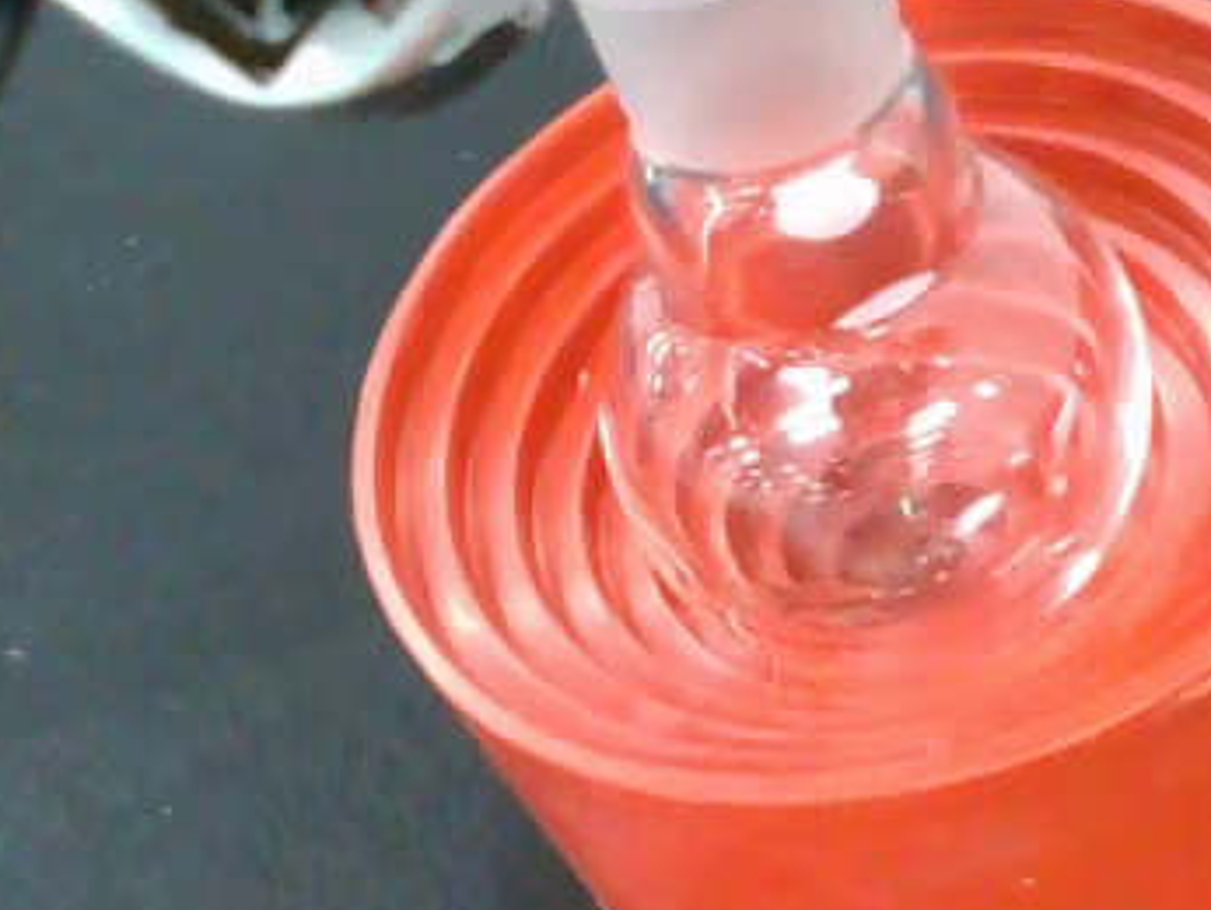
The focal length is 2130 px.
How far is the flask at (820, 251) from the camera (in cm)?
18.1
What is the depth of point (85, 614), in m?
0.265
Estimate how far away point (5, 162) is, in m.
0.325
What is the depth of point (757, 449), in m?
0.182
